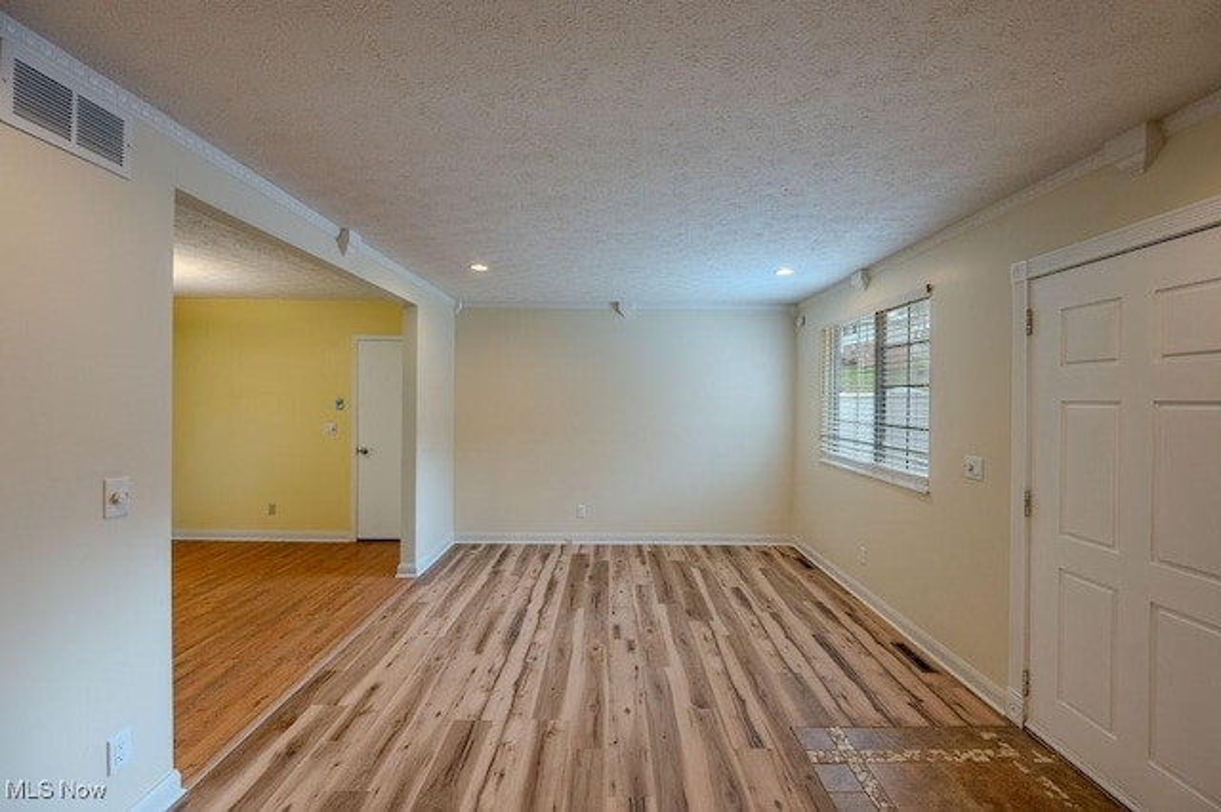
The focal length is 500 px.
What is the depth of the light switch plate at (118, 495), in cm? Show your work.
Endpoints: (116, 476), (116, 518)
Real size: about 13.5 cm
Apparent size = 518 - 476 = 42 px
Depth = focal length * real size / apparent size = 500 * 13.5 / 42 = 160.7 cm
